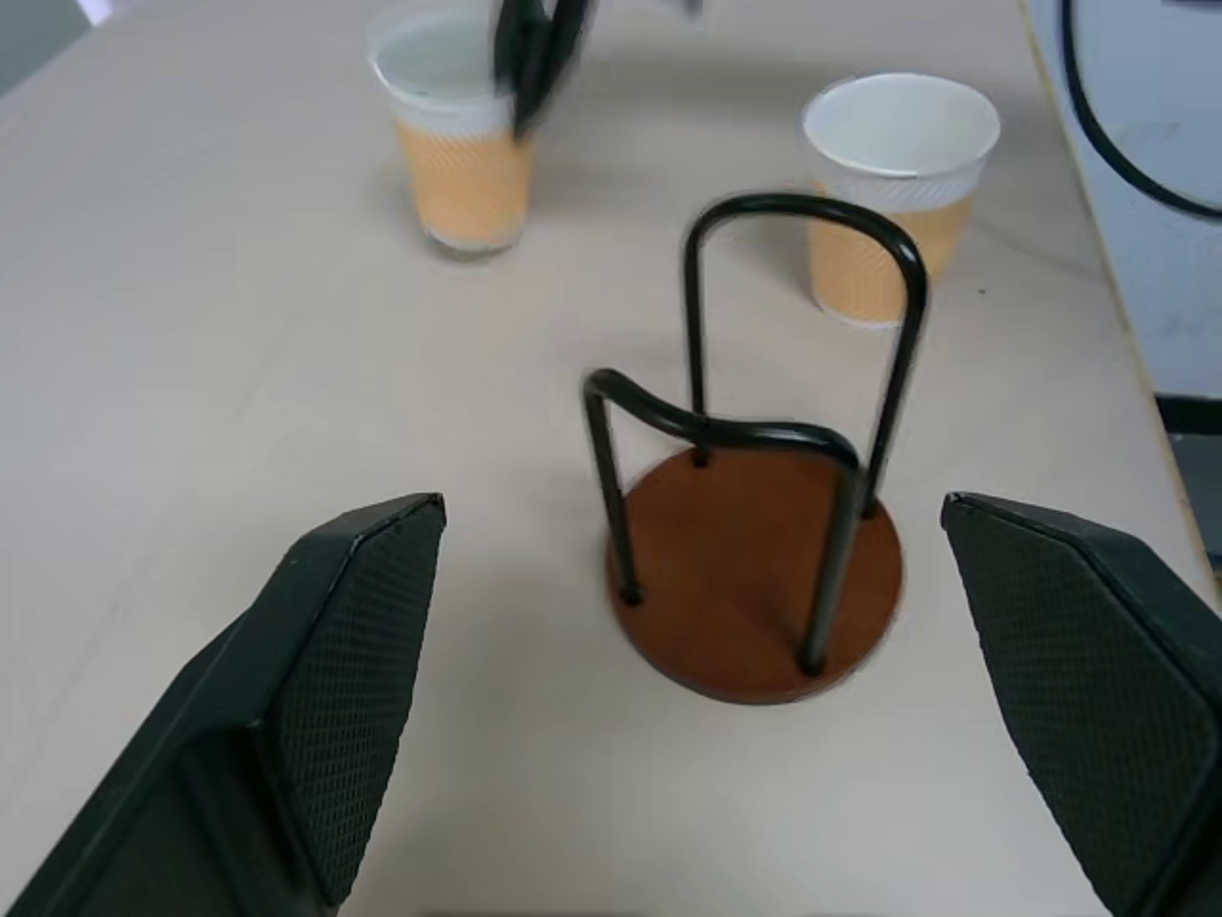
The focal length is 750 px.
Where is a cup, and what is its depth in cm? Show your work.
Position in the image: (430, 52)
Edge pixels: (401, 143), (511, 112)
Size in the image = √((511 - 401)² + (143 - 112)²) = 114 px
True size ≈ 5.3 cm
Depth = focal length × true size / size in the image = 750 × 5.3 / 114 = 34.9 cm
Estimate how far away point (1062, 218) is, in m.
0.368
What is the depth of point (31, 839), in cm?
24.4
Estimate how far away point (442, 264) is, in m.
0.402
